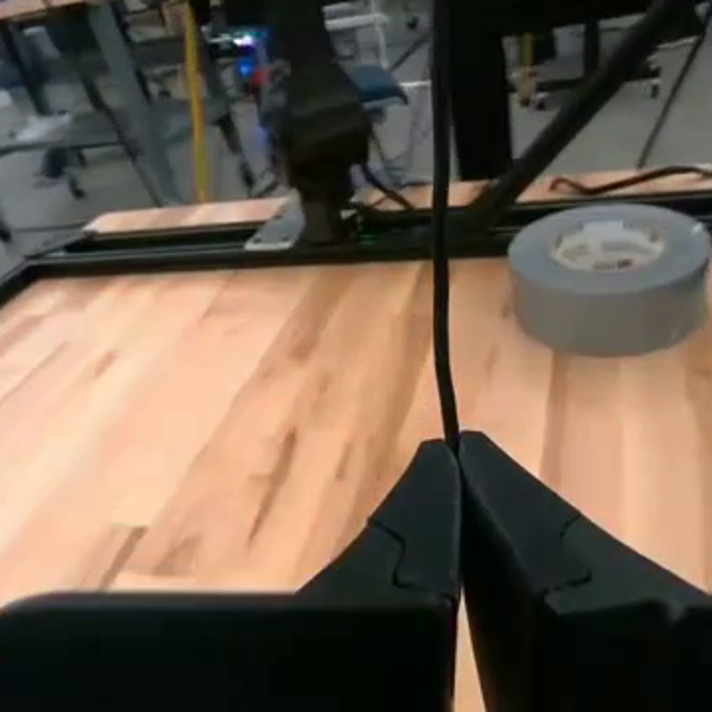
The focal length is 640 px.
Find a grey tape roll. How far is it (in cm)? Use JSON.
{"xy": [610, 275], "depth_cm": 43.2}
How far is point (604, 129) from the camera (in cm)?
285.4
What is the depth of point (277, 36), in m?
0.504
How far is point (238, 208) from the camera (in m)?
0.807
